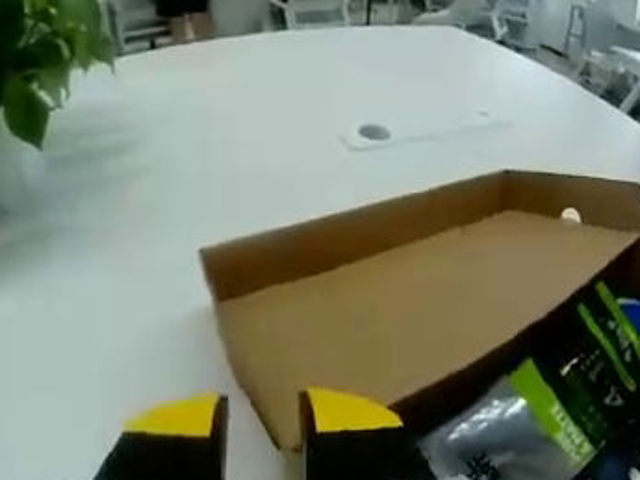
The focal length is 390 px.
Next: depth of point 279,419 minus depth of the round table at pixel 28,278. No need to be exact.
About -6 inches.
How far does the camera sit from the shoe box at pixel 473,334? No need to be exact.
About 7 inches.
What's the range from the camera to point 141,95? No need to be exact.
About 23 inches.
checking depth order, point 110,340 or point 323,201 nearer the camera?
Point 110,340.
